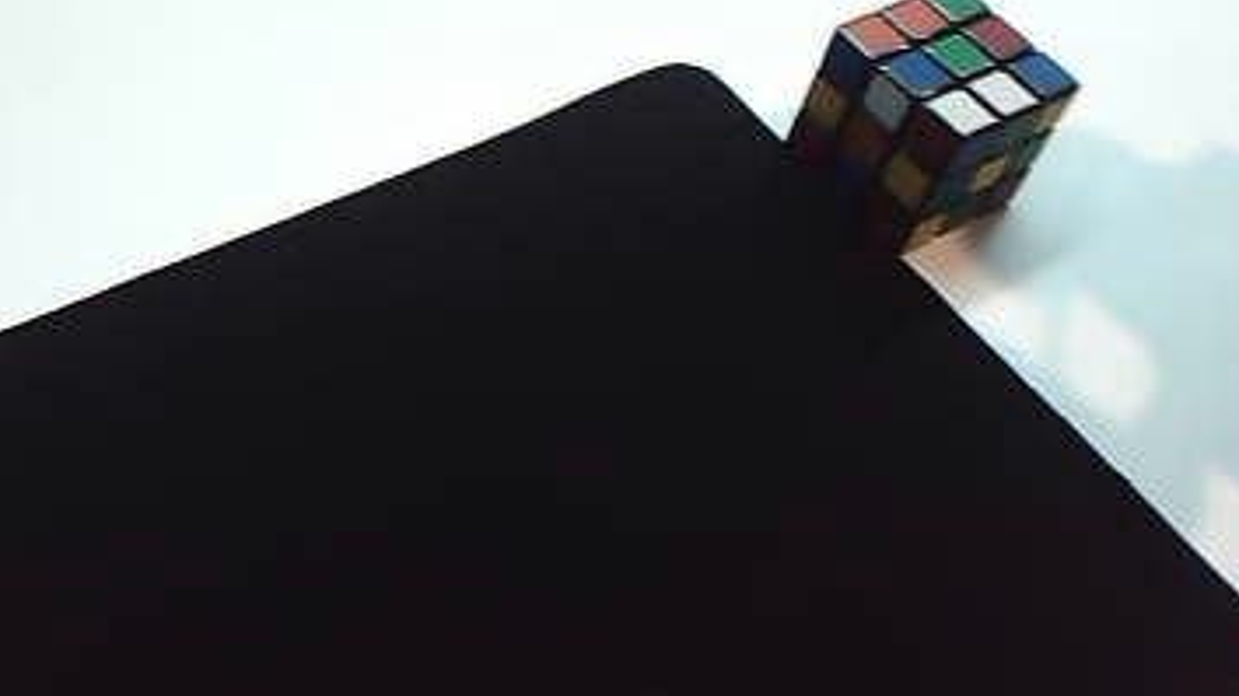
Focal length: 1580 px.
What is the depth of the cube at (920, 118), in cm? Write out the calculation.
True size ≈ 7.7 cm
Endpoints: (850, 201), (1004, 20)
Size in the image = √((1004 - 850)² + (201 - 20)²) = 238 px
Depth = focal length · true size / size in the image = 1580 · 7.7 / 238 = 51.1 cm
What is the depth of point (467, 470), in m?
0.442
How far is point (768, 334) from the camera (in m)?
0.491
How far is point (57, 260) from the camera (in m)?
0.475
